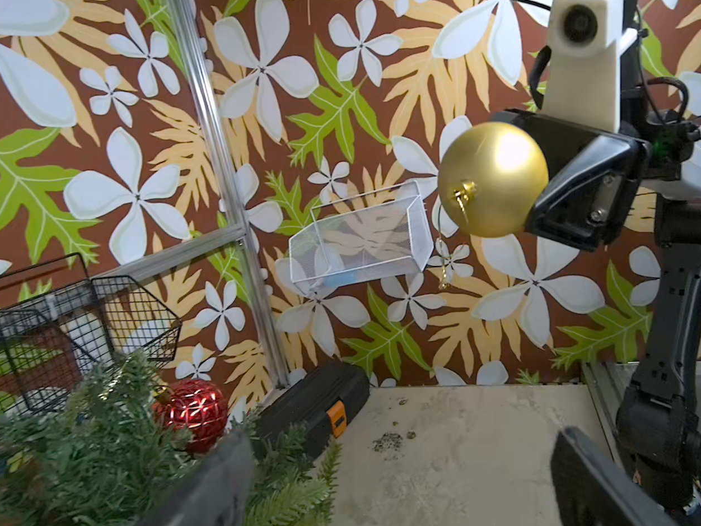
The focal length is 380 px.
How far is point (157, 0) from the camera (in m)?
0.764
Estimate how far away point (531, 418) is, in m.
0.686
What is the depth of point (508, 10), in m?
0.658
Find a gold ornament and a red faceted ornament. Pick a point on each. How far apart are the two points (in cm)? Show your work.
Gold ornament: pixel (494, 169), depth ≈ 17.9 cm
Red faceted ornament: pixel (195, 407), depth ≈ 27.5 cm
Offset across the image ≈ 24.4 cm
Depth offset = 27.5 − 17.9 = 9.6 cm
Total distance = √(offset across the image² + depth offset²) = √(24.4² + 9.6²) = 26.2 cm
